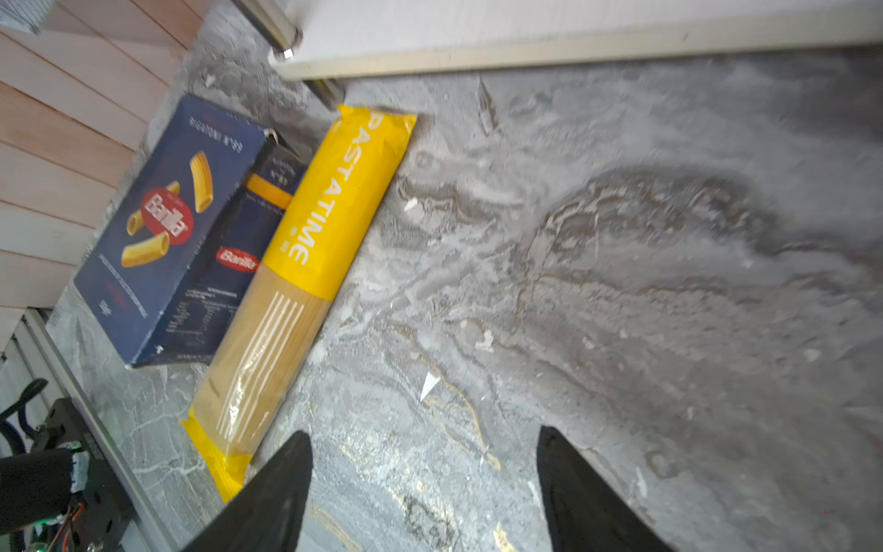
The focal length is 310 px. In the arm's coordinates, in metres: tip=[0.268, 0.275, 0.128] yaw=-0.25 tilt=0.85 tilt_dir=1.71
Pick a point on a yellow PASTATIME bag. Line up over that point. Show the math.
Yellow PASTATIME bag: pixel (323, 227)
Spot straight below the gripper: (488, 407)
Gap right in the picture ≈ -0.110 m
Gap up in the picture ≈ 0.121 m
Picture right, in the arm's axes = (cos(yaw), sin(yaw)) = (cos(-0.25), sin(-0.25)) = (0.969, -0.247)
Picture up, in the arm's axes = (-sin(yaw), cos(yaw)) = (0.247, 0.969)
Move = gap right × picture right + gap up × picture up = -0.110 × (0.969, -0.247) + 0.121 × (0.247, 0.969) = (-0.077, 0.144) m
Goal = tip + move = (0.268, 0.275) + (-0.077, 0.144) = (0.191, 0.419) m
Length of the move = √((-0.077)² + 0.144²) = 0.163 m
Lined up to begin with (within 0.02 m)? 0.163 ≥ 0.02, so no
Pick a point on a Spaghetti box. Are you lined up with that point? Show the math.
Spaghetti box: pixel (170, 267)
Spot straight below the gripper: (488, 407)
Gap right in the picture ≈ -0.227 m
Gap up in the picture ≈ 0.096 m
Picture right, in the arm's axes = (cos(yaw), sin(yaw)) = (cos(-0.25), sin(-0.25)) = (0.969, -0.247)
Picture up, in the arm's axes = (-sin(yaw), cos(yaw)) = (0.247, 0.969)
Move = gap right × picture right + gap up × picture up = -0.227 × (0.969, -0.247) + 0.096 × (0.247, 0.969) = (-0.196, 0.149) m
Goal = tip + move = (0.268, 0.275) + (-0.196, 0.149) = (0.072, 0.424) m
Length of the move = √((-0.196)² + 0.149²) = 0.246 m
Lined up (within 0.02 m)? 0.246 ≥ 0.02, so no
